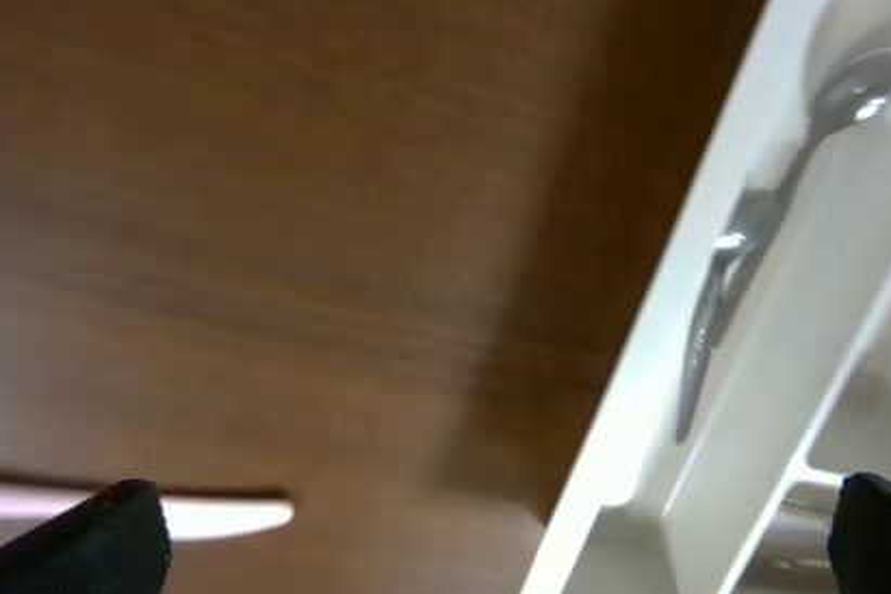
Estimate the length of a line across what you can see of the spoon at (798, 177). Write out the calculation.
Actual size ≈ 15.2 cm
Endpoints: (681, 370), (876, 50)
Apparent size = √((876 - 681)² + (370 - 50)²) = 375 px
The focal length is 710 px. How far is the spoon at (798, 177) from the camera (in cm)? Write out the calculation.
Distance = focal length × actual size / apparent size = 710 × 15.2 / 375 = 28.8 cm
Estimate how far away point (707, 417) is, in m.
0.326
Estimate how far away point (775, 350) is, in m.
0.299
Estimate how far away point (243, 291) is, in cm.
27.7
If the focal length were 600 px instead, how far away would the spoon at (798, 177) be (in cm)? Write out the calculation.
Distance = focal length × actual size / apparent size = 600 × 15.2 / 375 = 24.3 cm
